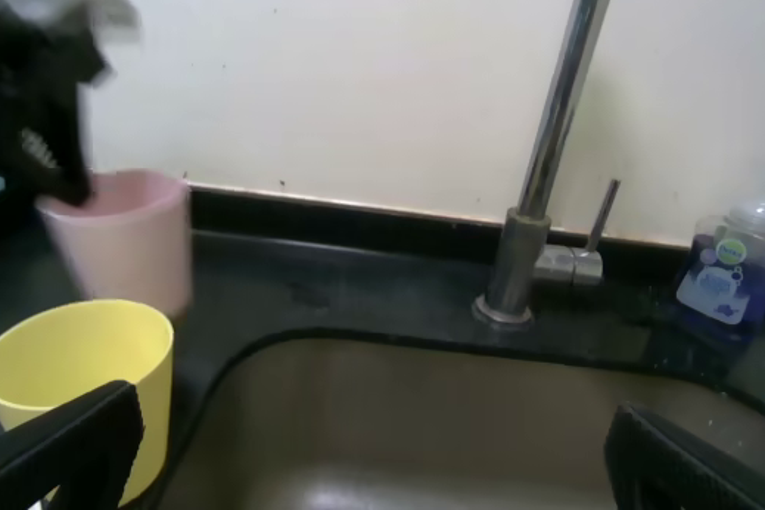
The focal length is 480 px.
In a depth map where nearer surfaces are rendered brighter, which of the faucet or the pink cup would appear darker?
the faucet
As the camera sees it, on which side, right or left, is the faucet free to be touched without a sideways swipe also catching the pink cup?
right
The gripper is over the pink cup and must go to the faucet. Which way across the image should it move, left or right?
right
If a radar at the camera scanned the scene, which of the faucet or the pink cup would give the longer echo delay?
the faucet
